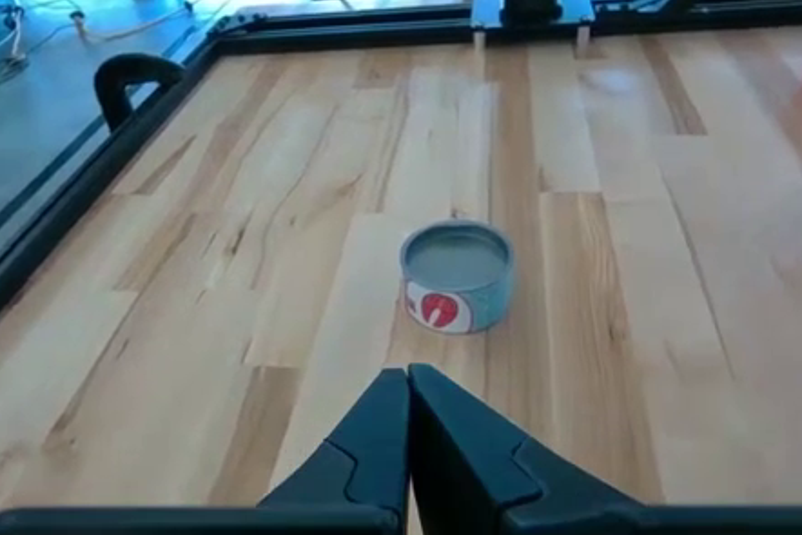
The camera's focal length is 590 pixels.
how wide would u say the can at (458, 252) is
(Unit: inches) 2.4 in
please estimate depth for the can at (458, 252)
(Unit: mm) 349 mm
